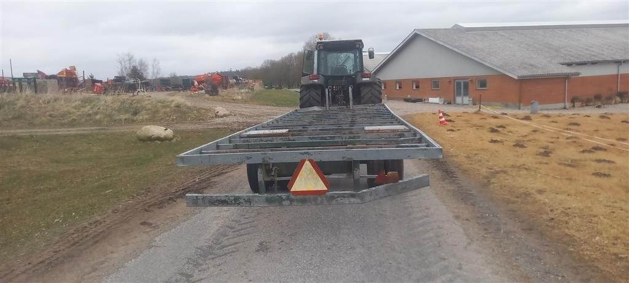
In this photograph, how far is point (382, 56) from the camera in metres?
54.1

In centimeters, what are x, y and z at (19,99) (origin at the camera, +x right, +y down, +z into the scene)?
(-1467, -208, 2200)

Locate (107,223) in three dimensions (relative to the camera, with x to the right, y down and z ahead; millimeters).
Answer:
(-2952, 1167, 6309)

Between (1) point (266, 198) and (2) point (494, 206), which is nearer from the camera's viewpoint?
(1) point (266, 198)

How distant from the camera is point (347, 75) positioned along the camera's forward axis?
12.2 meters

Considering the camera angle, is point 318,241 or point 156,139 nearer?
point 318,241

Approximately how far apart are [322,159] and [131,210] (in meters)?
4.04

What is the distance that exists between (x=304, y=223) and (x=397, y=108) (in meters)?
23.1

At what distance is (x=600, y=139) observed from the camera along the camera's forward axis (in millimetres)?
12164

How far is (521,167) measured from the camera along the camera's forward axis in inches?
323

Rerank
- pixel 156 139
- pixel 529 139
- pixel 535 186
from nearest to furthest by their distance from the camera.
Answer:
1. pixel 535 186
2. pixel 529 139
3. pixel 156 139

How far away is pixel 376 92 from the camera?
1183 centimetres

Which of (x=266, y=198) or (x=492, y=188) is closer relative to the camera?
(x=266, y=198)

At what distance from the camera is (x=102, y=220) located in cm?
644

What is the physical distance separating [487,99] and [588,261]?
27720 mm

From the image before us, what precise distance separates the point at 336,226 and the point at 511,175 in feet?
12.8

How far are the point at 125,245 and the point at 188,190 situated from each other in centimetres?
277

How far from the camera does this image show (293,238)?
504 centimetres

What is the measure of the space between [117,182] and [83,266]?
4.87 m

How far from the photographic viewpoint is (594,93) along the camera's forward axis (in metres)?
30.7

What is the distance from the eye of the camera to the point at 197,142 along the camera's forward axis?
14.8 metres

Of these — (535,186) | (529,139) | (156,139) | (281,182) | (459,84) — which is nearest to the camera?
(281,182)

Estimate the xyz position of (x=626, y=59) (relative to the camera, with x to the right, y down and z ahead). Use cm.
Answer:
(2231, -585, 3161)
